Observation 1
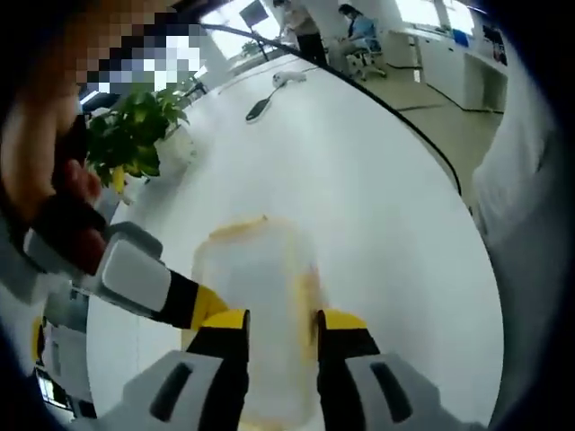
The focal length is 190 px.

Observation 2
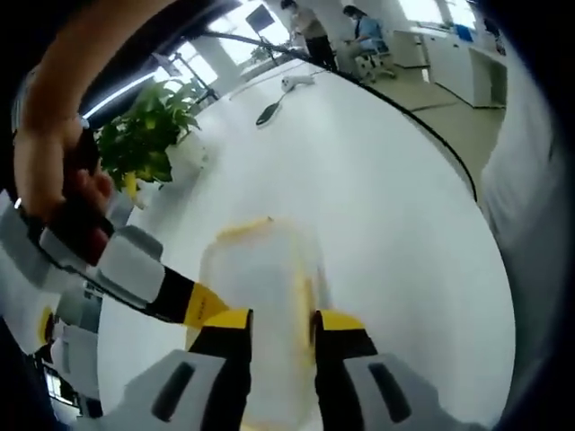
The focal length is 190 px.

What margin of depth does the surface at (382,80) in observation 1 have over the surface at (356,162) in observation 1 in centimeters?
163.6 cm
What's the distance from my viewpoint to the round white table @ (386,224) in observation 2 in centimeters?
18.5 cm
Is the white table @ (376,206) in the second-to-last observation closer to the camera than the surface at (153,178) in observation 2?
yes
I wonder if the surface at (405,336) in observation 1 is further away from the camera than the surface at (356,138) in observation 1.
no
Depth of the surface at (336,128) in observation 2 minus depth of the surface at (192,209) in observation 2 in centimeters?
-8.6 cm
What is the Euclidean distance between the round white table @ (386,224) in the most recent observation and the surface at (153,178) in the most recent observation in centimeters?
47.7 cm
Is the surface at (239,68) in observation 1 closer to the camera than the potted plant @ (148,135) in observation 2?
no
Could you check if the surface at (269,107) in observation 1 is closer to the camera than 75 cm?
yes
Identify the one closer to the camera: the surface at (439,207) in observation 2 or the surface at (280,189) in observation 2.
the surface at (439,207) in observation 2
